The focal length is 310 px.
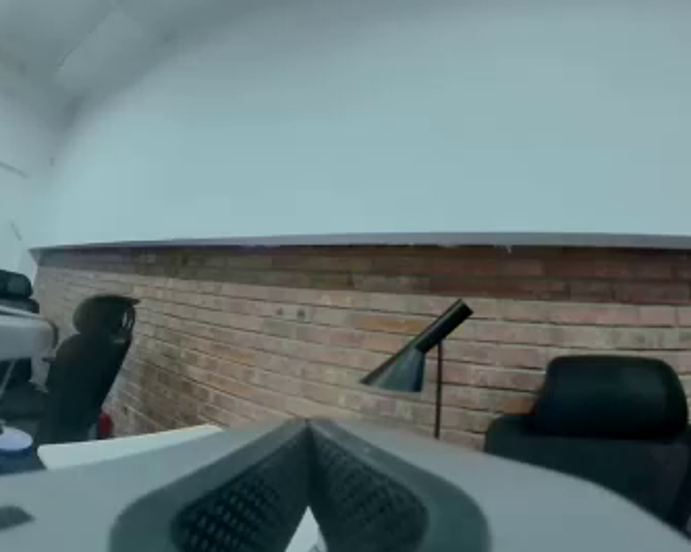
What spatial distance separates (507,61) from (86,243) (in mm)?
2314

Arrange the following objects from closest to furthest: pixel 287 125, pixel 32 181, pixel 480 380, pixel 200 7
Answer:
1. pixel 480 380
2. pixel 287 125
3. pixel 200 7
4. pixel 32 181

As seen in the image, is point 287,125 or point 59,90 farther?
point 59,90

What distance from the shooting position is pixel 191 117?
53.65 inches

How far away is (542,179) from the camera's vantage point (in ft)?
2.30

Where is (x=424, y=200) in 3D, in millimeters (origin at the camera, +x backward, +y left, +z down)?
(-807, -209, -197)

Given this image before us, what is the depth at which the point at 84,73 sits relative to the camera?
2.22m

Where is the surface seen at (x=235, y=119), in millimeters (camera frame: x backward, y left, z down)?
(-1206, 463, -677)

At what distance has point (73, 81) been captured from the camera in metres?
2.31

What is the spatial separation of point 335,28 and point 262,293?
114.5 cm

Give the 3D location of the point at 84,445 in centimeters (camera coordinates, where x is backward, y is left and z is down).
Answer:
(-61.1, 67.3, 46.1)

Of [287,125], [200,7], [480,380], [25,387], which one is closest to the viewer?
[480,380]

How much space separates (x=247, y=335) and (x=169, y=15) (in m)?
2.52

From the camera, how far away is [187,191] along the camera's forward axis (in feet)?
4.00

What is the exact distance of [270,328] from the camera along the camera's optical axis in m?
1.06

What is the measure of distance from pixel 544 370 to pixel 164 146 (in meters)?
1.84

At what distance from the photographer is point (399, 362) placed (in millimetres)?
712

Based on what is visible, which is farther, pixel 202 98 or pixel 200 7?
pixel 200 7

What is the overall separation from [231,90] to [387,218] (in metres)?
1.06

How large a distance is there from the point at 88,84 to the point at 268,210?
337.2 cm

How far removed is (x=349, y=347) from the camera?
36.86 inches

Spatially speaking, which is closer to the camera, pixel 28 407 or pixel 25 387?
pixel 28 407

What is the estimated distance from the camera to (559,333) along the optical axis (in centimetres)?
73.5
